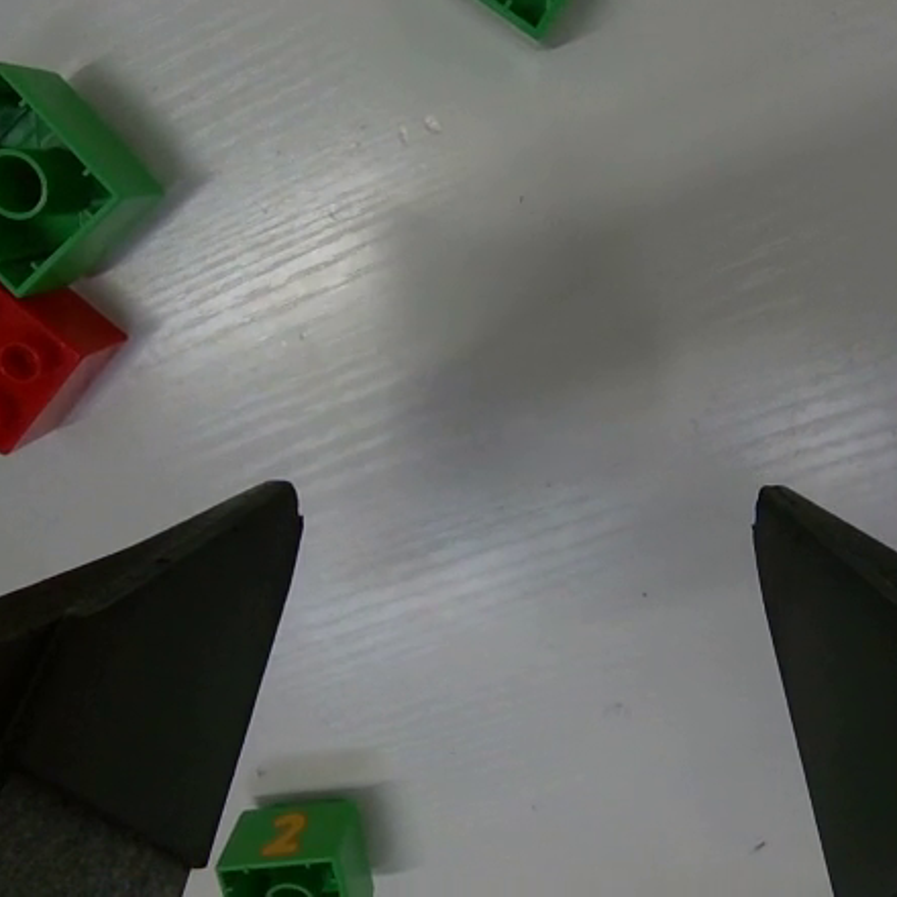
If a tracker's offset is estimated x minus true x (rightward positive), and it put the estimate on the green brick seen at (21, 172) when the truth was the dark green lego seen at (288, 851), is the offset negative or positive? Negative.
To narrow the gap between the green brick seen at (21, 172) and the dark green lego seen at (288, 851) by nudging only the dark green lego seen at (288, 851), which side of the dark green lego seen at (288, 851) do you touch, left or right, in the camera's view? Right.
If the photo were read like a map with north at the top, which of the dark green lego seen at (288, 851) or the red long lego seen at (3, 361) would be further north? The red long lego.
